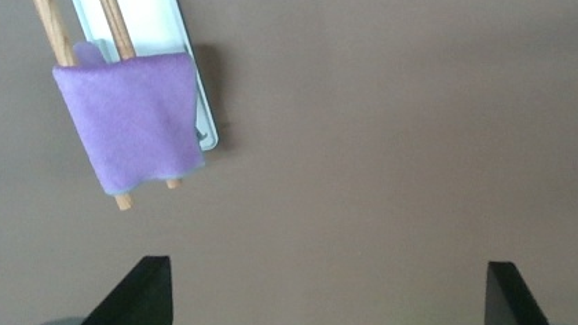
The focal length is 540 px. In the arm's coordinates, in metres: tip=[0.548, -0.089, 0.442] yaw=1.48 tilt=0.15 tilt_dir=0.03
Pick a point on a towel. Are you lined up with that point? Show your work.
Towel: pixel (131, 106)
Going straight down, the gripper lands at: (346, 46)
Offset right in the image ≈ -0.195 m
Offset up in the image ≈ -0.031 m
Image right, in the arm's axes = (cos(yaw), sin(yaw)) = (cos(1.48), sin(1.48)) = (0.091, 0.996)
Image up, in the arm's axes = (-sin(yaw), cos(yaw)) = (-0.996, 0.091)
Move = offset right · image right + offset up · image up = -0.195 · (0.091, 0.996) + (-0.031) · (-0.996, 0.091) = (0.013, -0.197) m
Target = tip + move = (0.548, -0.089) + (0.013, -0.197) = (0.561, -0.286) m
Length of the move = √(0.013² + (-0.197)²) = 0.197 m
Lined up (within 0.02 m)? 0.197 ≥ 0.02, so no
